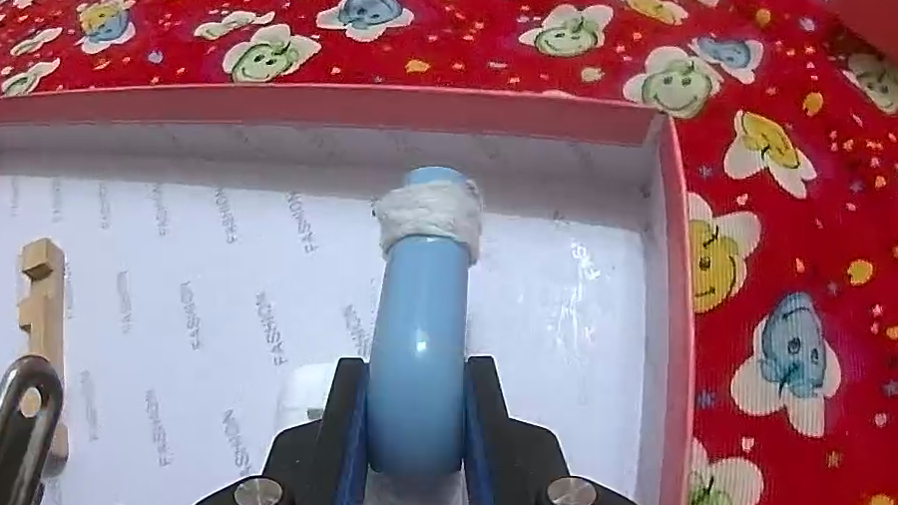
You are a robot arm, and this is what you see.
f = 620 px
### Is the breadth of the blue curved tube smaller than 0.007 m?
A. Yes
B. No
B.

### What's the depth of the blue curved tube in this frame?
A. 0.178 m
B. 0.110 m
B.

